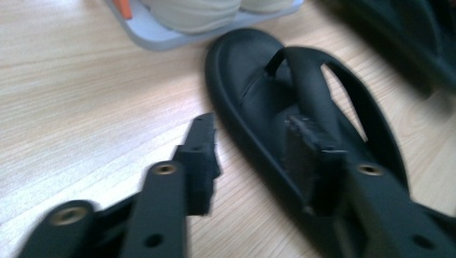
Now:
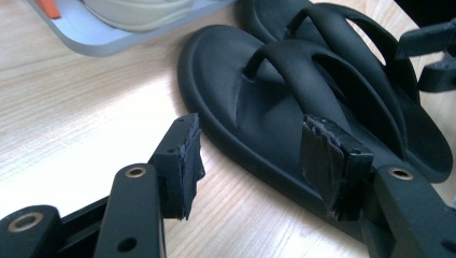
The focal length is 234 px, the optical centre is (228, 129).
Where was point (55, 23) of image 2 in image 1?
[127, 22]
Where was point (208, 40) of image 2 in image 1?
[245, 45]
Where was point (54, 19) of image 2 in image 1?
[127, 19]
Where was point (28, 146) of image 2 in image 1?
[97, 112]
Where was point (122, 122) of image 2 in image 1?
[168, 103]
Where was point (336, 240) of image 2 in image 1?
hidden
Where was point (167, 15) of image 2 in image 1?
[214, 21]
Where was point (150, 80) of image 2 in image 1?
[193, 73]
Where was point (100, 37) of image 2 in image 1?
[159, 35]
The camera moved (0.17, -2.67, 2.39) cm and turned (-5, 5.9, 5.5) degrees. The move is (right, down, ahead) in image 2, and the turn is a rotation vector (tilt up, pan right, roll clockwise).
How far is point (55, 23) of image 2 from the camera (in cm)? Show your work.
In image 1: (127, 22)
Lens distortion: small
Without the rotation = (127, 22) rotated by (5, -5.9, -5.5) degrees = (79, 2)
Shift in x = 79 - 55 = 24 px
Pixels from centre = 79 - 228 = -149 px
Depth = (focal length * move right - pixels from centre * move ahead) / shift = (234 * 0.17 - (-149) * 2.39) / 24 = (39.78 - (-356.11)) / 24 = 395.89 / 24 = 16.5 cm
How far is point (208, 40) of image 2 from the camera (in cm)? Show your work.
In image 1: (245, 45)
Lens distortion: small
Without the rotation = (245, 45) rotated by (5, -5.9, -5.5) degrees = (212, 21)
Shift in y = 21 - 40 = -19 px
Pixels from centre = 21 - 129 = -108 px
Depth = (focal length * move down - pixels from centre * move ahead) / shift = (234 * (-2.67) - (-108) * 2.39) / (-19) = (-624.78 - (-258.12)) / (-19) = -366.66 / (-19) = 19.3 cm
